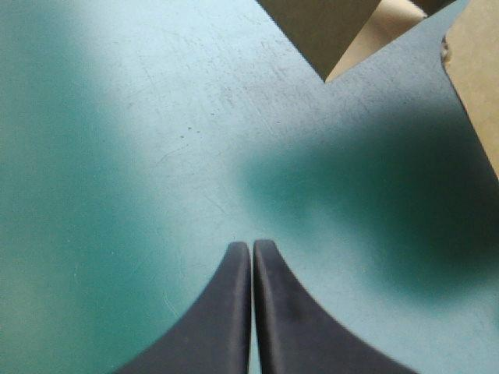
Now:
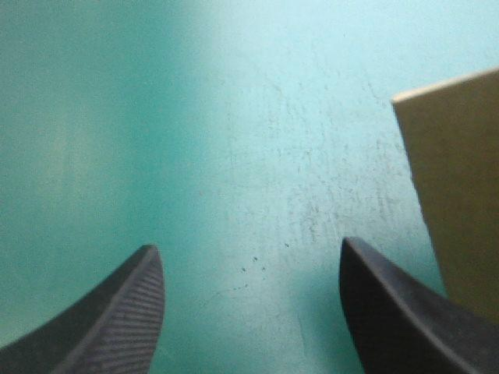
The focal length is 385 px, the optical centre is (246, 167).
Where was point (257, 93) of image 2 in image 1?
[160, 40]
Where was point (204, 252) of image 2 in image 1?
[146, 136]
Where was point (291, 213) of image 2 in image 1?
[209, 96]
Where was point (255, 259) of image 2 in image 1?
[189, 128]
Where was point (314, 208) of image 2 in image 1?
[227, 88]
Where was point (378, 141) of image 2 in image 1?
[262, 42]
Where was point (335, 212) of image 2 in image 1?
[244, 86]
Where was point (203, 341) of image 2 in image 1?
[163, 185]
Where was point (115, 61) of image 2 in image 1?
[34, 50]
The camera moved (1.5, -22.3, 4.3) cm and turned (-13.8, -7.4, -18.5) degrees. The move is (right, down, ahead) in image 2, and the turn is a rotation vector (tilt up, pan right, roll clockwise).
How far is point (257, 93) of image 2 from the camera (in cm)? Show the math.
Same point in image 1: (160, 40)
Lens distortion: small
With the camera's turn undone = (160, 40) rotated by (13.8, 7.4, 18.5) degrees = (268, -86)
Disparity in y = -86 − 93 = -179 px
Pixels from centre = -86 − 167 = -253 px
Depth = (focal length × move down − pixels from centre × move ahead) / disparity = (385 × (-22.3) − (-253) × 4.3) / (-179) = (-8585.5 − (-1087.9)) / (-179) = -7497.6 / (-179) = 41.9 cm
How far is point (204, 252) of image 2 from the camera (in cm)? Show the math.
Same point in image 1: (146, 136)
Lens distortion: small
With the camera's turn undone = (146, 136) rotated by (13.8, 7.4, 18.5) degrees = (223, 18)
Disparity in y = 18 − 252 = -234 px
Pixels from centre = 18 − 167 = -149 px
Depth = (focal length × move down − pixels from centre × move ahead) / disparity = (385 × (-22.3) − (-149) × 4.3) / (-234) = (-8585.5 − (-640.7)) / (-234) = -7944.8 / (-234) = 34.0 cm
